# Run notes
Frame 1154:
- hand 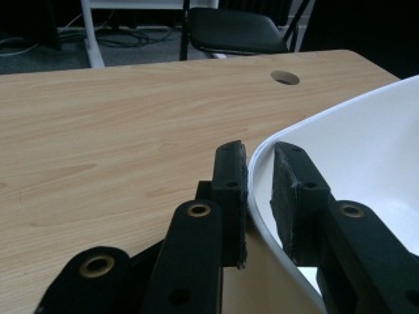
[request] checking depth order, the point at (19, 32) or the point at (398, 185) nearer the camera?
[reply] the point at (398, 185)
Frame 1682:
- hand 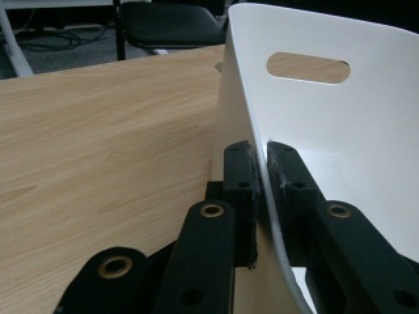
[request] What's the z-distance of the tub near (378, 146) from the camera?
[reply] 28.0 centimeters
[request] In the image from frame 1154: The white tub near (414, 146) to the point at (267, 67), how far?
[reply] 30.8 centimeters
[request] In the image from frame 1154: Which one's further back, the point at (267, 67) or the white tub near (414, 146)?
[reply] the point at (267, 67)
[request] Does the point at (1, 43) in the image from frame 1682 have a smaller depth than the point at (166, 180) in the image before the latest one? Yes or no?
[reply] no
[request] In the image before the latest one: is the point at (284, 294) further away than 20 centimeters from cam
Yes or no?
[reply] no
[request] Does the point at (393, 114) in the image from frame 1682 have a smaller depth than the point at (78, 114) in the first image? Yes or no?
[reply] yes
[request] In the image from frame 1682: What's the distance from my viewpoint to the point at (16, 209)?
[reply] 23.9 centimeters
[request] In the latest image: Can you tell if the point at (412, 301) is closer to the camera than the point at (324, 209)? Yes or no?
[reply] yes
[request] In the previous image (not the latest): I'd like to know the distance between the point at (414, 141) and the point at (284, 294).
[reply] 22.4 centimeters
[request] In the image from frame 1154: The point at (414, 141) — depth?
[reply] 23.1 centimeters
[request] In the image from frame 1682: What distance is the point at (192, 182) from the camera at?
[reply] 27.9 centimeters
